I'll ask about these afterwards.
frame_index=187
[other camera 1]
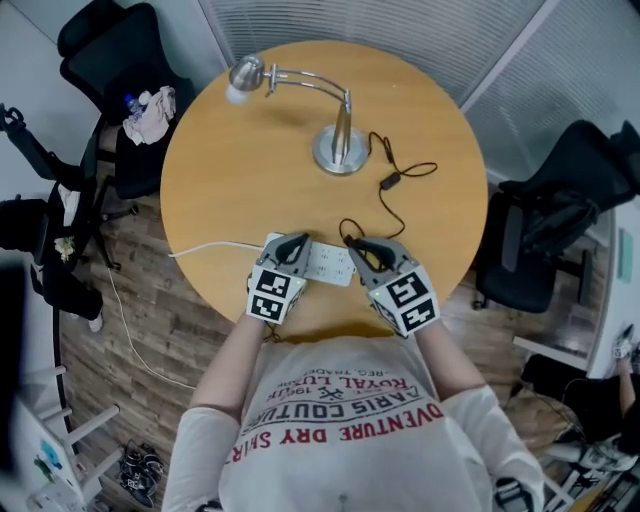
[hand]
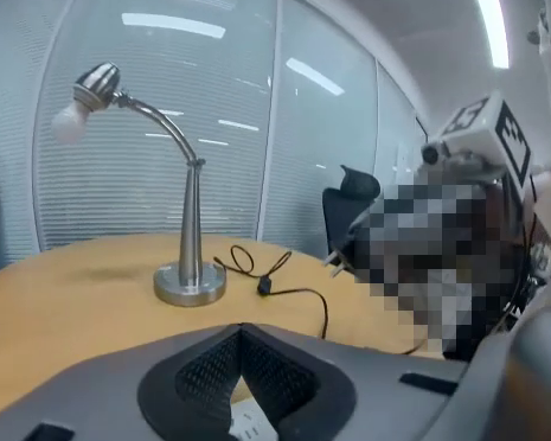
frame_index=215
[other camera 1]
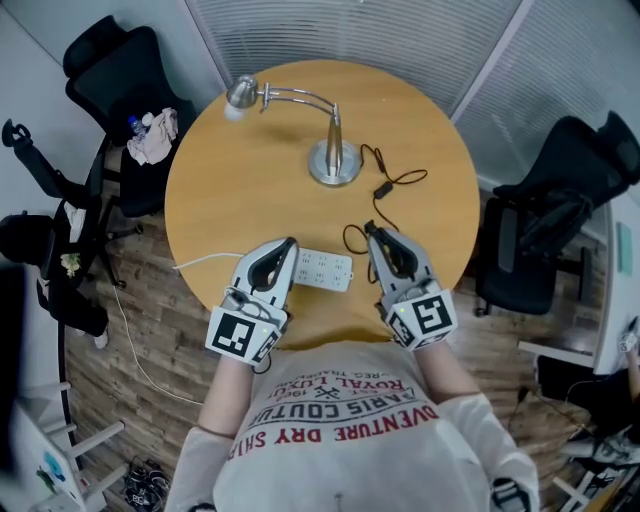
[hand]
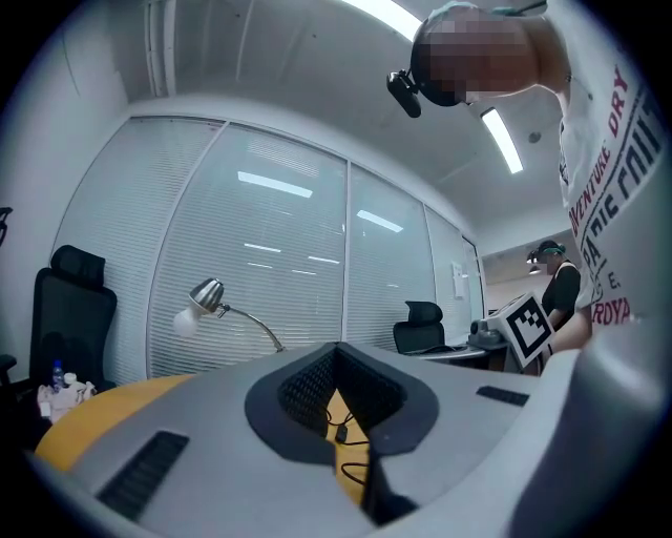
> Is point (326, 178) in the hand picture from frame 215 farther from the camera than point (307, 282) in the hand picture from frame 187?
Yep
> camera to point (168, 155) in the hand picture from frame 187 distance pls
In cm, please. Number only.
65.5
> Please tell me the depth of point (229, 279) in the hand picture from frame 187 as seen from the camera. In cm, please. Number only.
39.4
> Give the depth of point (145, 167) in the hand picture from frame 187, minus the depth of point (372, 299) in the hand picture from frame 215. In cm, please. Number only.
-48.6
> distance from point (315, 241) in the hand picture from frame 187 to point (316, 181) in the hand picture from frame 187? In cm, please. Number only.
40.1
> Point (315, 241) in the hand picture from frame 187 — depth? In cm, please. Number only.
125.6
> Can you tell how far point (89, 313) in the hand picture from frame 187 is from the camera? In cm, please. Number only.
16.5
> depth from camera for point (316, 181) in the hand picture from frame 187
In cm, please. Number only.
115.5
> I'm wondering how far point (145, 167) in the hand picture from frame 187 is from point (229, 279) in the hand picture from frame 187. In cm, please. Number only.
59.9
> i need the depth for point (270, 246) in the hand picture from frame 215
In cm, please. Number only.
86.3
